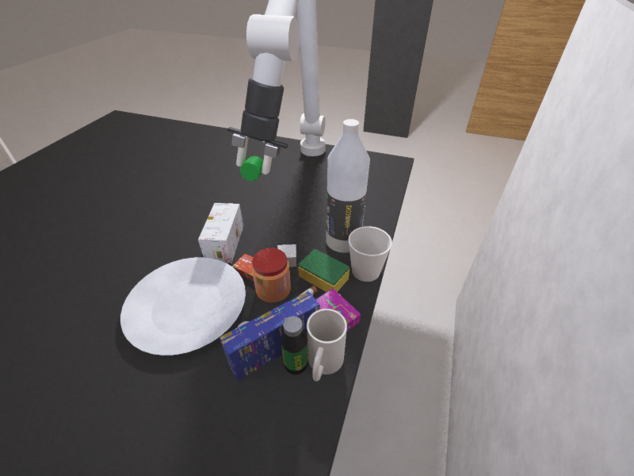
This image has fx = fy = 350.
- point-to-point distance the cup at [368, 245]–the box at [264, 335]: 336 millimetres
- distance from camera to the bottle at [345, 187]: 730 millimetres
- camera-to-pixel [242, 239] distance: 892 millimetres
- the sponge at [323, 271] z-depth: 758 millimetres
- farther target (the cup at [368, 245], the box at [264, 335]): the cup
